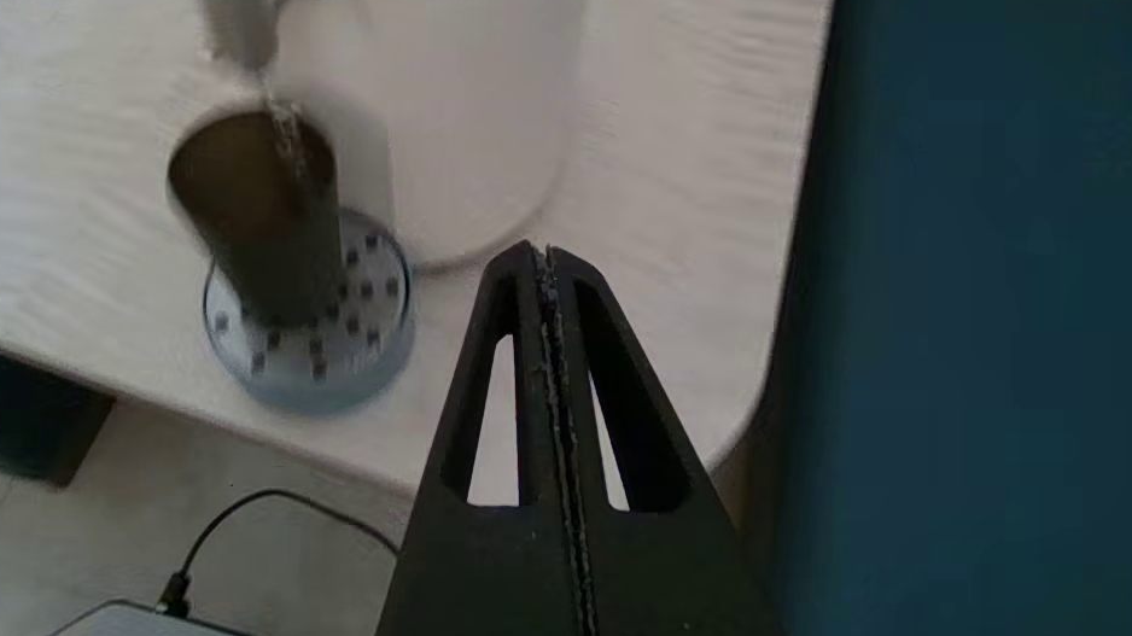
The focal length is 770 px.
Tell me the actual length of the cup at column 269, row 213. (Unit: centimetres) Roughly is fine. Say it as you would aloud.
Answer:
eleven centimetres
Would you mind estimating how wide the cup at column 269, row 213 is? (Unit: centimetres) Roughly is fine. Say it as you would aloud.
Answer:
seven centimetres
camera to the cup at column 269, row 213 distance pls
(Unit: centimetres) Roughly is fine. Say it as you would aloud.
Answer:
thirty-eight centimetres
